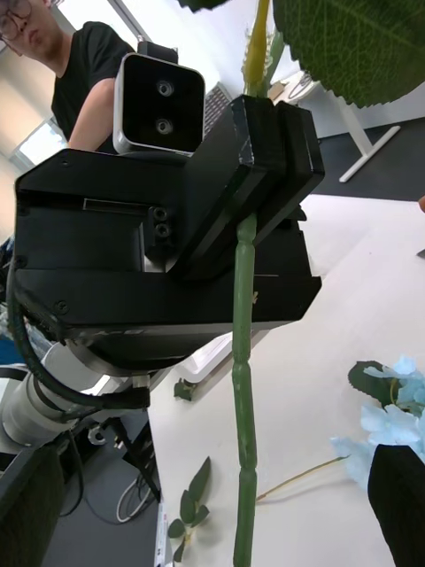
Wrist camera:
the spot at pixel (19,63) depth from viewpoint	347.3 centimetres
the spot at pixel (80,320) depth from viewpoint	10.9 centimetres
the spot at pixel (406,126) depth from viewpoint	249.2 centimetres
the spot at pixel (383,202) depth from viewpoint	75.9 centimetres
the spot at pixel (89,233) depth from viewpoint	12.2 centimetres
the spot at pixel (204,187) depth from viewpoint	9.7 centimetres
